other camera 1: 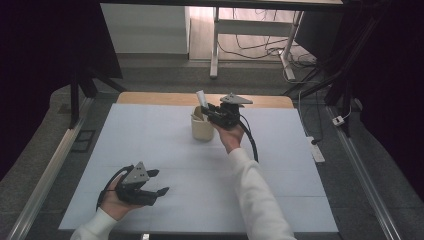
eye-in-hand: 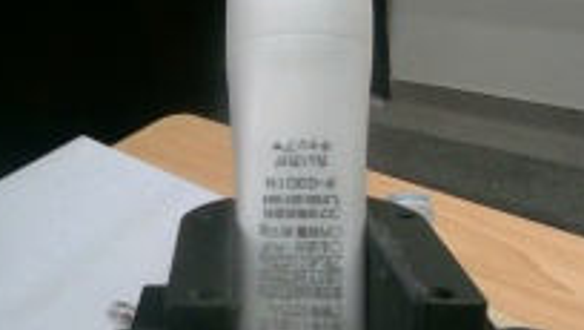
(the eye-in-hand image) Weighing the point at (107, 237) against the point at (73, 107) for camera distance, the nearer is the point at (107, 237).
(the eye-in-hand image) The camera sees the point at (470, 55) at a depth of 1677 millimetres.
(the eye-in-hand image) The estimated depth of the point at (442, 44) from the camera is 1710 millimetres.
